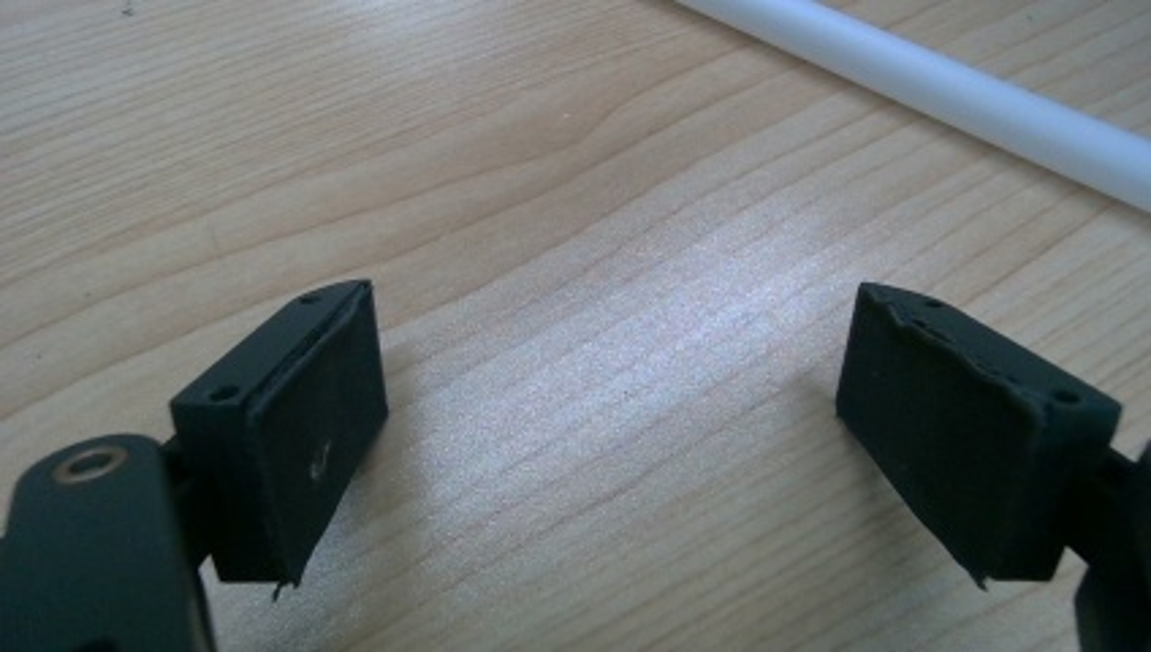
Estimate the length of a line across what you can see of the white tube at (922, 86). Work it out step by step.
Physical size ≈ 1.2 cm
Endpoints: (914, 107), (936, 55)
Apparent size = √((936 − 914)² + (107 − 55)²) = 56 px
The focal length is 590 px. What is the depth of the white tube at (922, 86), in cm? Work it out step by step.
Distance = focal length × physical size / apparent size = 590 × 1.2 / 56 = 12.6 cm
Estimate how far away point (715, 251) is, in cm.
11.7
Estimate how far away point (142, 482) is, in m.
0.054
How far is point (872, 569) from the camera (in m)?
0.093
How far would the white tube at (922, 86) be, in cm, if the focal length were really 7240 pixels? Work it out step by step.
Distance = focal length × physical size / apparent size = 7240 × 1.2 / 56 = 155.1 cm
